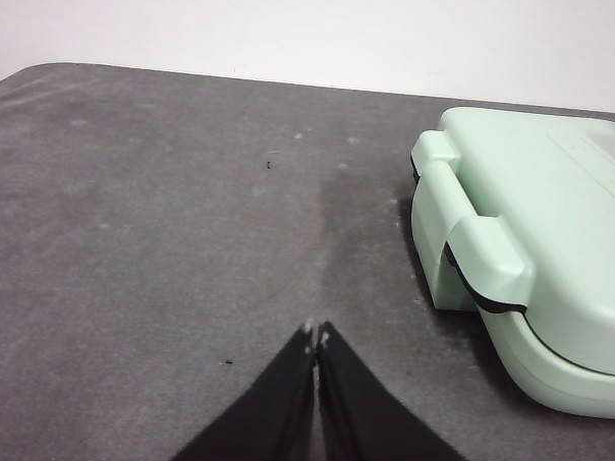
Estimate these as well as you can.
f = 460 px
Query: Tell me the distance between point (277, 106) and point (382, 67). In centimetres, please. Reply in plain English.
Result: Measured in 3D, the distance from point (277, 106) to point (382, 67) is 18.5 centimetres.
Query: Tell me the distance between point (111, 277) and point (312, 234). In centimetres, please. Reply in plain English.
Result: Measured in 3D, the distance from point (111, 277) to point (312, 234) is 14.7 centimetres.
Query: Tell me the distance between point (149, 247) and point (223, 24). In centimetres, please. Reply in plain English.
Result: Measured in 3D, the distance from point (149, 247) to point (223, 24) is 43.1 centimetres.
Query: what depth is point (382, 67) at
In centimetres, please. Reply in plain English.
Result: The distance between the lens and point (382, 67) is 67.9 centimetres.
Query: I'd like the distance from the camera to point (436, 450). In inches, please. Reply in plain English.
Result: Point (436, 450) lies at roughly 2.7 inches from the camera.
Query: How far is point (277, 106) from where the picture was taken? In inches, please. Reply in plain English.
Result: The distance between the lens and point (277, 106) is 23.7 inches.
